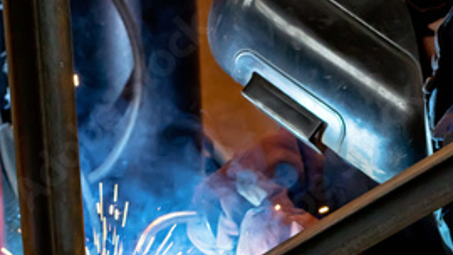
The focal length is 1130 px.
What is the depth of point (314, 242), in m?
0.906
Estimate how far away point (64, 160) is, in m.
0.912
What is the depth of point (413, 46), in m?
1.167
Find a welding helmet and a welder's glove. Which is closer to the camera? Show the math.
Welding helmet: pixel (326, 41), depth: about 118.4 cm
Welder's glove: pixel (249, 193), depth: about 142.3 cm
Compare the depths: 118.4 < 142.3
Closer to the camera: welding helmet
